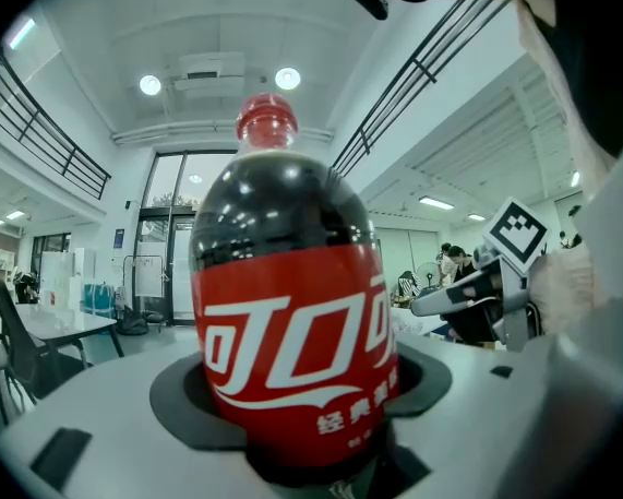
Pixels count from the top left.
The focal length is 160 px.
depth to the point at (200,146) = 11.7 feet
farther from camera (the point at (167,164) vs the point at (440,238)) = the point at (440,238)
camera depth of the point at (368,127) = 8.5 feet
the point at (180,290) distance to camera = 10.0 feet
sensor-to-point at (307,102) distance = 10.8 feet
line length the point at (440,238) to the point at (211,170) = 26.2 feet
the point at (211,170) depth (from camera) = 12.4 feet
